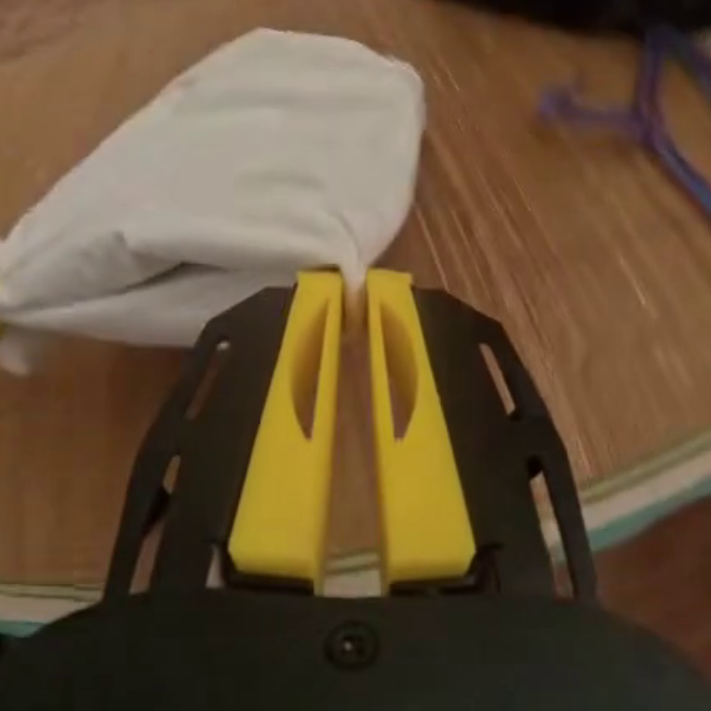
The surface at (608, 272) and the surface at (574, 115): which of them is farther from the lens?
the surface at (574, 115)
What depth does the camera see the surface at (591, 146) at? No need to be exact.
39cm
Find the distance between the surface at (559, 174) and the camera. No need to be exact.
38cm
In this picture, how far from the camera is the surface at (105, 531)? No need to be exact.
32cm
